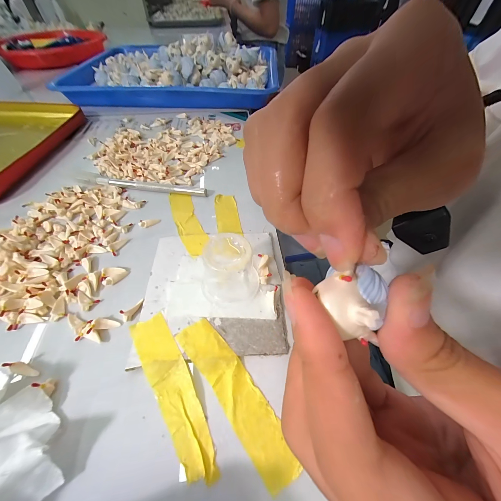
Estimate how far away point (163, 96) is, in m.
0.334
